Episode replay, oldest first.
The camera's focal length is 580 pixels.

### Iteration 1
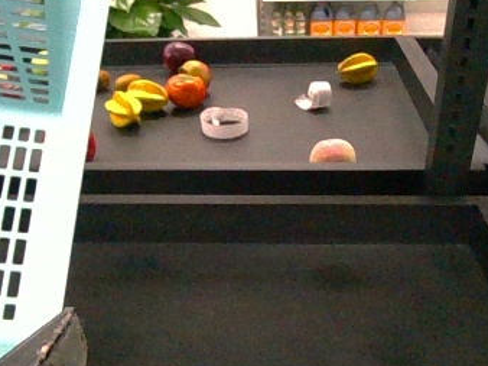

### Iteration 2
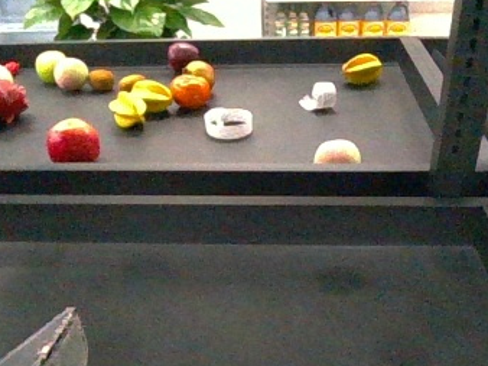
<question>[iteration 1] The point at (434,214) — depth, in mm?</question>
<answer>855 millimetres</answer>
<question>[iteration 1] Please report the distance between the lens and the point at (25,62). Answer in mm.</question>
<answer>450 millimetres</answer>
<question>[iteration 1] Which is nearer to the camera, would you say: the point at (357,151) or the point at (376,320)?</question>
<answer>the point at (376,320)</answer>
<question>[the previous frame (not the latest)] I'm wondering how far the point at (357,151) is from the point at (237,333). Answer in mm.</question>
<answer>574 millimetres</answer>
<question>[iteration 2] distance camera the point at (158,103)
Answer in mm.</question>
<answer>1386 millimetres</answer>
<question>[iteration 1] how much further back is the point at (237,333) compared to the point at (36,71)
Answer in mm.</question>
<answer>268 millimetres</answer>
